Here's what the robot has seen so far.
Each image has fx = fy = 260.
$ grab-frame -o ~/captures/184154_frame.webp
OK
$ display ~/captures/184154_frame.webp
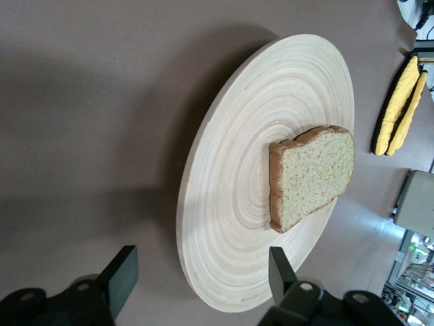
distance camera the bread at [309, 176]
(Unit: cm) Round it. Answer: That's 33 centimeters.
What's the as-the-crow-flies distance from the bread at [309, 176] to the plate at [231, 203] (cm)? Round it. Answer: Straight line: 12 centimeters.
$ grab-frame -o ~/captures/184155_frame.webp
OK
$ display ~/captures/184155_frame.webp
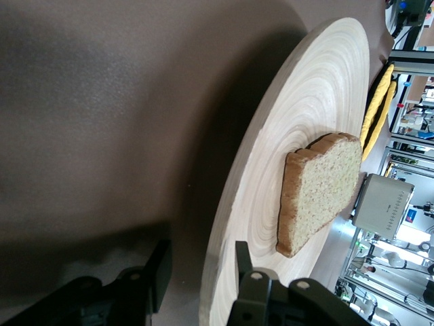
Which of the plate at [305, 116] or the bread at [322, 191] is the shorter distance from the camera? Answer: The plate, I think.
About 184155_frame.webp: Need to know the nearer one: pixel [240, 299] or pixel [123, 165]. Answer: Pixel [240, 299], it seems.
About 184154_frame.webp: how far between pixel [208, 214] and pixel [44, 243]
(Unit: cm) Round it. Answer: Roughly 12 centimeters in a straight line.
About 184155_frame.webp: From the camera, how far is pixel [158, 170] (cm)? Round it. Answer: Maybe 14 centimeters.
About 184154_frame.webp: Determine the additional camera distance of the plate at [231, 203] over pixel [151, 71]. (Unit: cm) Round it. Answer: It's 8 centimeters farther away.
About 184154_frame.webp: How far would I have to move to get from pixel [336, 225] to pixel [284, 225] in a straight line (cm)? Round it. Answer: They're about 33 centimeters apart.
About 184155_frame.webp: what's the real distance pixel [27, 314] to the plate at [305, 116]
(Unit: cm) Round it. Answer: That's roughly 23 centimeters.
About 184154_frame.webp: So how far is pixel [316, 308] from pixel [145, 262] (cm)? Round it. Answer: The distance is about 17 centimeters.
